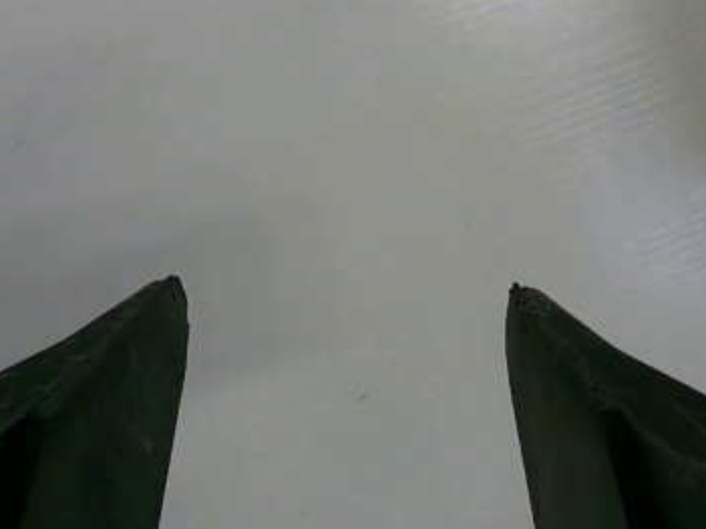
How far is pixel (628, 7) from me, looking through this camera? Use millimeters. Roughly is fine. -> Pixel (628, 7) sits 310 millimeters from the camera.
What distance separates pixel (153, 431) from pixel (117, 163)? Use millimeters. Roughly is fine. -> The segment joining pixel (153, 431) and pixel (117, 163) has a length of 215 millimeters.
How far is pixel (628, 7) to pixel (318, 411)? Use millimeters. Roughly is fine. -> The estimated distance from pixel (318, 411) to pixel (628, 7) is 219 millimeters.
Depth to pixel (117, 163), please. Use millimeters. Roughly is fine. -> The camera is separated from pixel (117, 163) by 322 millimeters.
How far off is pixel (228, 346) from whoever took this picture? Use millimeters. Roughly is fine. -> Relative to the camera, pixel (228, 346) sits at a depth of 349 millimeters.
